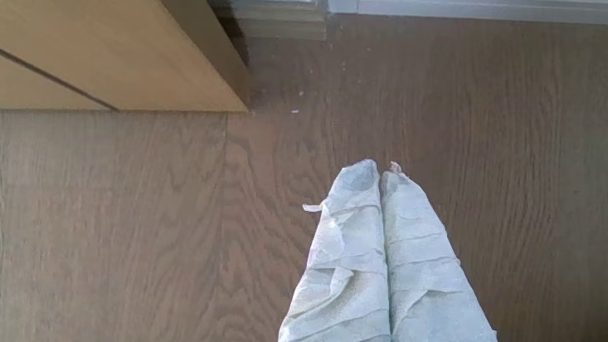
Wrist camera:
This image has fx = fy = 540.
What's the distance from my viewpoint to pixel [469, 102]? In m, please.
approximately 0.654 m
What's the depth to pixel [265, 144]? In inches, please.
approximately 26.1 in
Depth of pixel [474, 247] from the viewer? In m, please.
approximately 0.637 m
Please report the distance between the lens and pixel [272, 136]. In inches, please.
approximately 26.1 in
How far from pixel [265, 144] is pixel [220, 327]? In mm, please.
approximately 227 mm
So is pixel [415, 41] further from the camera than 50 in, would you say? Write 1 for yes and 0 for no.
0
